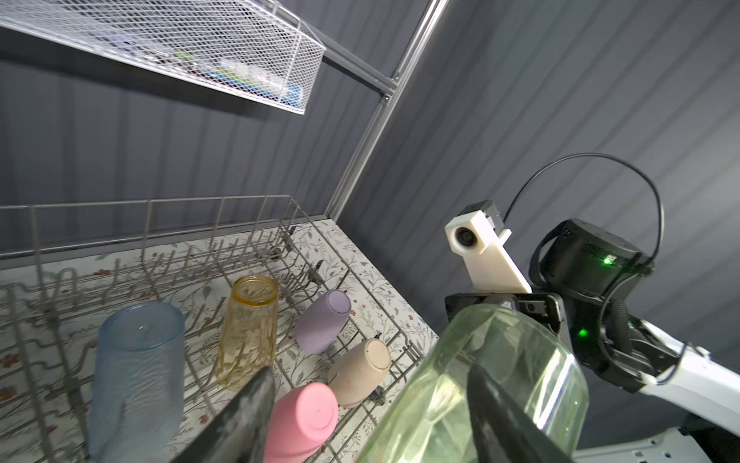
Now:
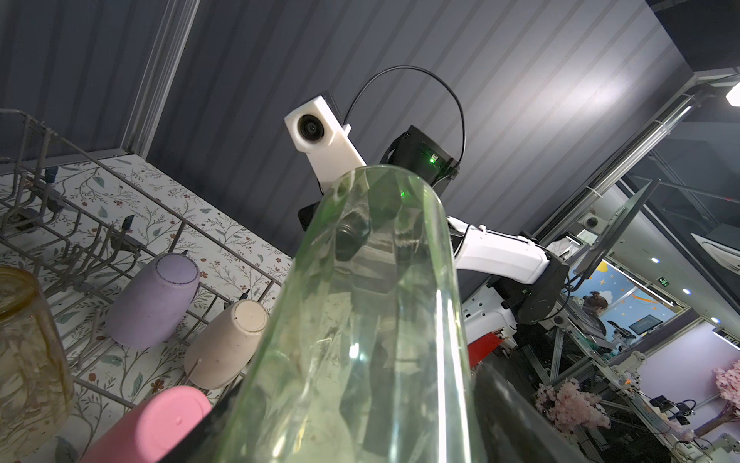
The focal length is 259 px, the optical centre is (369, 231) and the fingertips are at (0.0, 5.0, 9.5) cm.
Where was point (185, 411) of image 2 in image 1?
[324, 405]
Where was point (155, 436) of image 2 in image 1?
[305, 411]
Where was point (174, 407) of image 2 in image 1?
[318, 398]
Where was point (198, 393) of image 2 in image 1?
[333, 397]
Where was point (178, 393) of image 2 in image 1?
[321, 388]
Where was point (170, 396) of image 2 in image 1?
[316, 388]
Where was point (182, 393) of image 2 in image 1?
[324, 390]
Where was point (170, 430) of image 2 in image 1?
[314, 415]
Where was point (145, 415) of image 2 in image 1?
[303, 393]
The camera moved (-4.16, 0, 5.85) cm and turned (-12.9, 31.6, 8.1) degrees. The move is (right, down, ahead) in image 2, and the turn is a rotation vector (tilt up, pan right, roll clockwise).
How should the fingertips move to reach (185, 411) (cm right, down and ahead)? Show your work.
Same point in image 1: (324, 405)
Lens distortion: small
Without the rotation = (324, 405) rotated by (12.9, -31.6, -8.1) degrees = (189, 376)
Disparity in y = 376 - 411 = -35 px
Pixels from centre = 376 - 231 = 145 px
Depth = (focal length × move down - pixels from centre × move ahead) / disparity = (259 × 0 - 145 × 5.85) / (-35) = (0 - 848.25) / (-35) = -848.25 / (-35) = 24.2 cm
Right of the camera ≈ -17.2 cm
Down from the camera ≈ 15.8 cm
From the fingertips = (right, down, depth) - fingertips = (-17.2, 15.8, 24.2) - (0.0, 5.0, 9.5) = (-17.2, 10.8, 14.7) cm
Would the fingertips close on that exact spot? no
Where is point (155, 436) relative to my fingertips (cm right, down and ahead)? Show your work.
Same point in image 1: (305, 411)
Lens distortion: small
Without the rotation = (305, 411) rotated by (12.9, -31.6, -8.1) degrees = (165, 392)
Disparity in y = 392 - 436 = -44 px
Pixels from centre = 392 - 231 = 161 px
Depth = (focal length × move down - pixels from centre × move ahead) / disparity = (259 × 0 - 161 × 5.85) / (-44) = (0 - 941.85) / (-44) = -941.85 / (-44) = 21.4 cm
Right of the camera ≈ -17.8 cm
Down from the camera ≈ 15.9 cm
From the fingertips = (right, down, depth) - fingertips = (-17.8, 15.9, 21.4) - (0.0, 5.0, 9.5) = (-17.8, 10.9, 11.9) cm
Would the fingertips close on that exact spot? no
